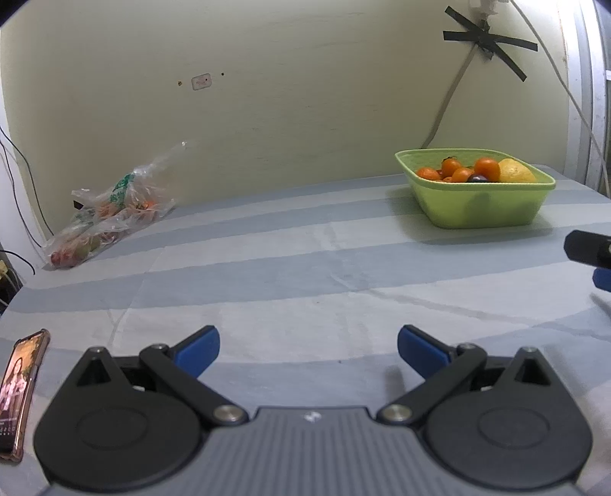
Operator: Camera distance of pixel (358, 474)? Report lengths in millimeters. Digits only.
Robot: 40
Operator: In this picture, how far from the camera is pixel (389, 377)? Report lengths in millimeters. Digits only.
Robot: 151
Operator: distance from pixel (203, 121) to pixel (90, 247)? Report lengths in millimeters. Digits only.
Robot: 292
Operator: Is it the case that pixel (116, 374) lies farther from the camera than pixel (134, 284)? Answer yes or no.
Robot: no
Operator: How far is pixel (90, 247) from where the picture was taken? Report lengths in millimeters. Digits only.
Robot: 374
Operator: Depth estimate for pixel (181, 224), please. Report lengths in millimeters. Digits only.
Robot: 418
